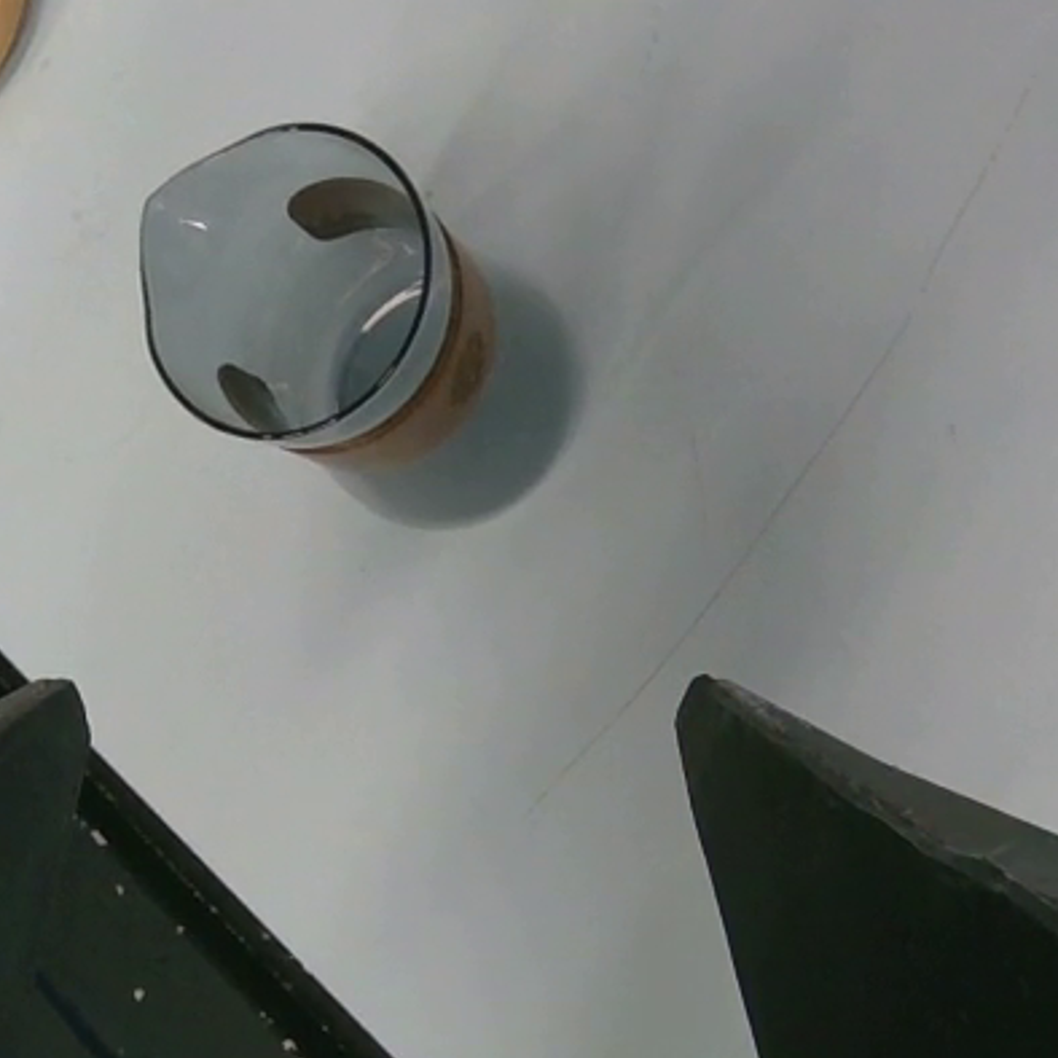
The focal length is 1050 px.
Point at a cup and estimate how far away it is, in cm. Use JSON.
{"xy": [318, 315], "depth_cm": 30.2}
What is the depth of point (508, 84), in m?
0.352
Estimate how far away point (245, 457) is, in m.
0.381
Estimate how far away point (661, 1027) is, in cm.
32.1
